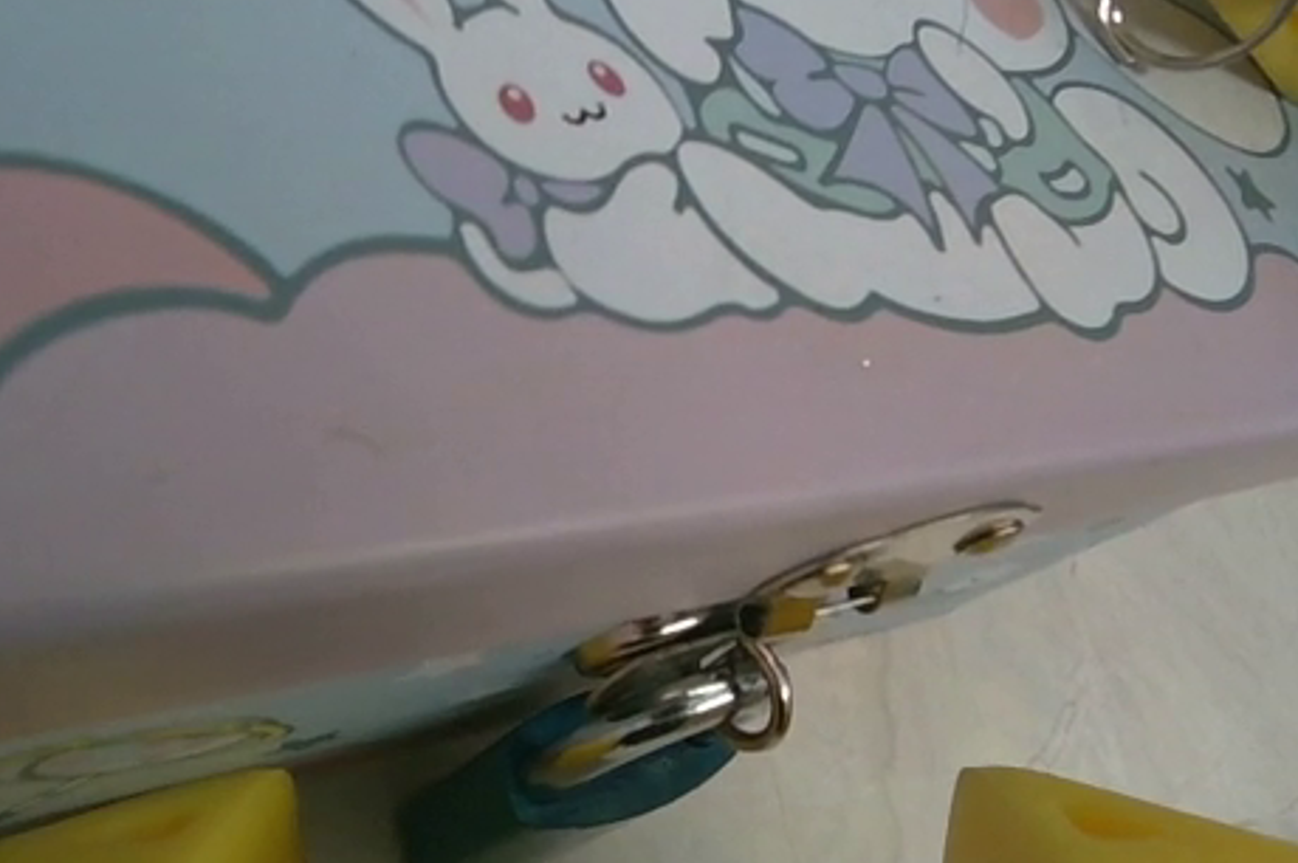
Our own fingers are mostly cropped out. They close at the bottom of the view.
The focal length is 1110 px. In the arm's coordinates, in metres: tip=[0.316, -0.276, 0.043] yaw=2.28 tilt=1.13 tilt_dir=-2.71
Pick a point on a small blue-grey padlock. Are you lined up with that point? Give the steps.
Small blue-grey padlock: at (554, 779)
Spot straight below the gripper: (578, 848)
Gap right in the picture ≈ -0.005 m
Gap up in the picture ≈ 0.004 m
Picture right, in the arm's axes = (cos(yaw), sin(yaw)) = (cos(2.28), sin(2.28)) = (-0.651, 0.759)
Picture up, in the arm's axes = (-sin(yaw), cos(yaw)) = (-0.759, -0.651)
Move = gap right × picture right + gap up × picture up = -0.005 × (-0.651, 0.759) + 0.004 × (-0.759, -0.651) = (0.000, -0.006) m
Target = tip + move = (0.316, -0.276) + (0.000, -0.006) = (0.316, -0.282) m
Distance to move = √(0.000² + (-0.006)²) = 0.006 m
Lined up (within 0.02 m)? 0.006 < 0.02, so yes
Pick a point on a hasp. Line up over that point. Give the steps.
Hasp: at (918, 562)
Spot straight below the gripper: (578, 848)
Gap right in the picture ≈ 0.013 m
Gap up in the picture ≈ 0.017 m
Picture right, in the arm's axes = (cos(yaw), sin(yaw)) = (cos(2.28), sin(2.28)) = (-0.651, 0.759)
Picture up, in the arm's axes = (-sin(yaw), cos(yaw)) = (-0.759, -0.651)
Move = gap right × picture right + gap up × picture up = 0.013 × (-0.651, 0.759) + 0.017 × (-0.759, -0.651) = (-0.021, -0.001) m
Target = tip + move = (0.316, -0.276) + (-0.021, -0.001) = (0.295, -0.277) m
Distance to move = √((-0.021)² + (-0.001)²) = 0.021 m
Lined up before the move (within 0.02 m)? 0.021 ≥ 0.02, so no
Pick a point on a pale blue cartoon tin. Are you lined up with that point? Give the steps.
Pale blue cartoon tin: at (294, 294)
Spot straight below the gripper: (578, 848)
Gap right in the picture ≈ -0.041 m
Gap up in the picture ≈ 0.012 m
Picture right, in the arm's axes = (cos(yaw), sin(yaw)) = (cos(2.28), sin(2.28)) = (-0.651, 0.759)
Picture up, in the arm's axes = (-sin(yaw), cos(yaw)) = (-0.759, -0.651)
Move = gap right × picture right + gap up × picture up = -0.041 × (-0.651, 0.759) + 0.012 × (-0.759, -0.651) = (0.018, -0.039) m
Target = tip + move = (0.316, -0.276) + (0.018, -0.039) = (0.334, -0.315) m
Distance to move = √(0.018² + (-0.039)²) = 0.043 m
Lined up (within 0.02 m)? 0.043 ≥ 0.02, so no
